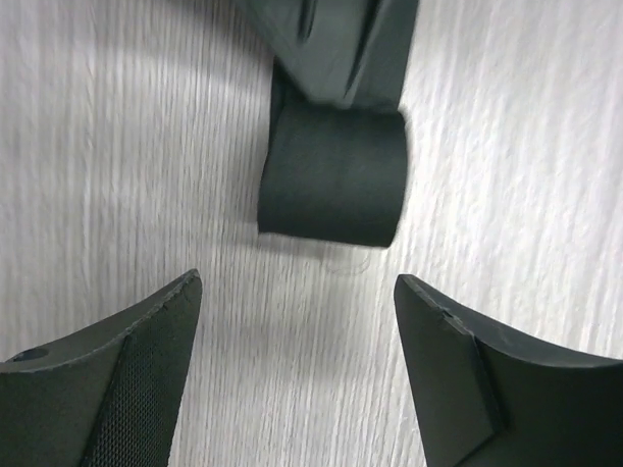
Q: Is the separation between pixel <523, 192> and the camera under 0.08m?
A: no
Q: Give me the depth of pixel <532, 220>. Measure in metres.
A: ~0.200m
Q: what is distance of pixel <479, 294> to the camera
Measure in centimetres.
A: ~20.1cm
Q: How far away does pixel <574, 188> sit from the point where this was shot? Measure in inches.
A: ~7.9in
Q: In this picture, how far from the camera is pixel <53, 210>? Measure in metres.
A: ~0.165m
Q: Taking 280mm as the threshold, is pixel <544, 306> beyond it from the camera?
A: no
